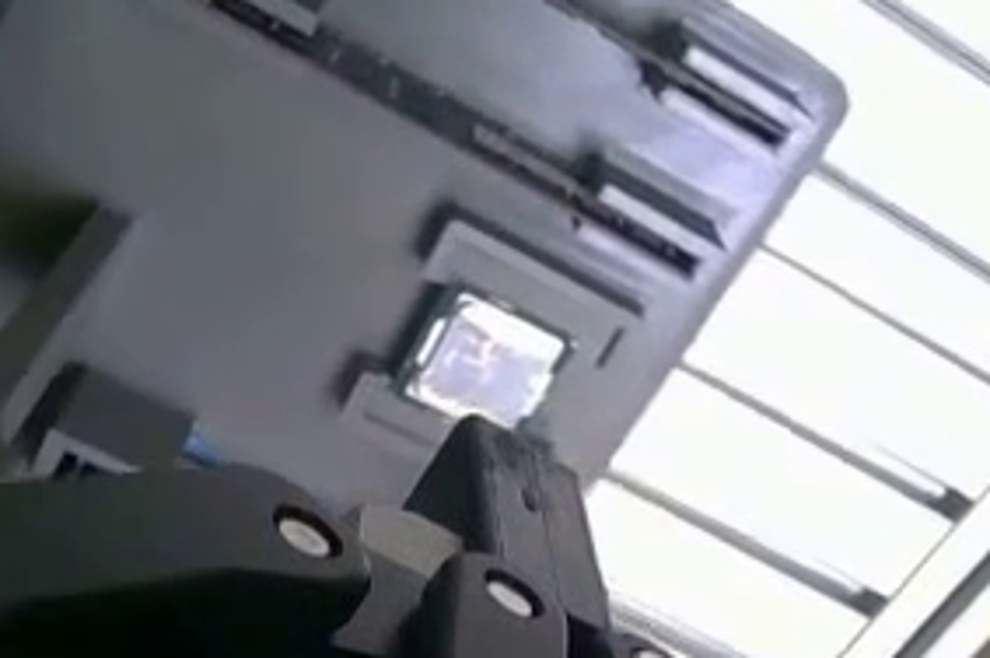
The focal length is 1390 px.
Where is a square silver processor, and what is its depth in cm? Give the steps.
Location: (481, 362)
Endpoints: (421, 334), (543, 395)
Size in pixels = sqrt((543 - 421)^2 + (395 - 334)^2) = 136 px
True size: about 3.6 cm
Depth = focal length * true size / size in pixels = 1390 * 3.6 / 136 = 36.8 cm
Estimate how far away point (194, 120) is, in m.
0.337
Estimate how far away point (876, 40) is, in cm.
33.5
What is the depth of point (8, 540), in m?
0.092
